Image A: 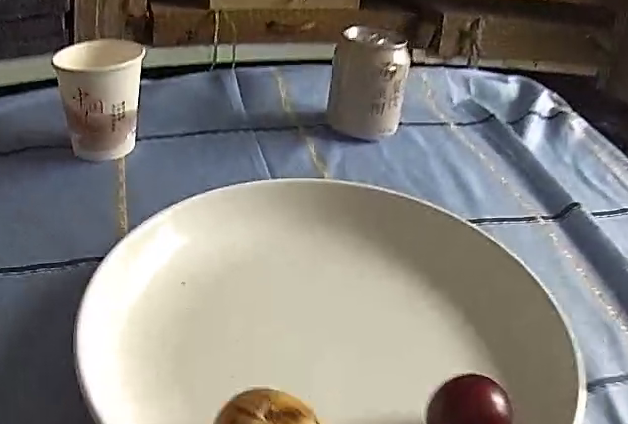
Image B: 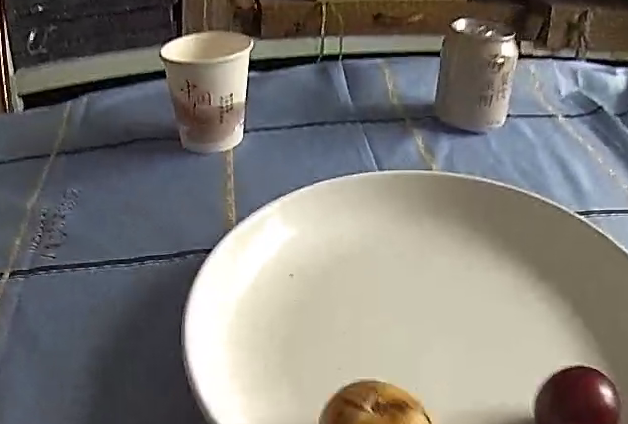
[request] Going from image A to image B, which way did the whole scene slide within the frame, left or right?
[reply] Right
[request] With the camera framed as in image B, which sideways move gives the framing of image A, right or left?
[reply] Right
